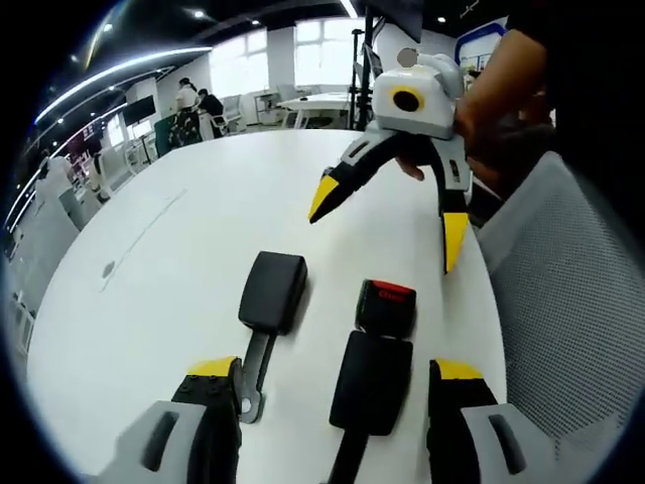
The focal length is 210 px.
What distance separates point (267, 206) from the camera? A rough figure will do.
0.31 m
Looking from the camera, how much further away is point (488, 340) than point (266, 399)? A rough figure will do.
0.03 m
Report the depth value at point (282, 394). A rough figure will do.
0.14 m
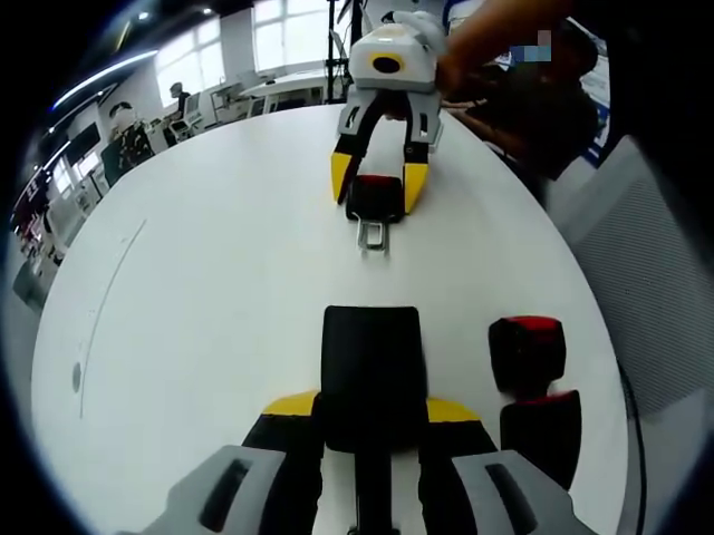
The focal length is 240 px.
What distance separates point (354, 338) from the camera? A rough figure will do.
0.11 m
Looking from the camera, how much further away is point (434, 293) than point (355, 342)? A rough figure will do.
0.06 m
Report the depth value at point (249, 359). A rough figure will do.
0.13 m
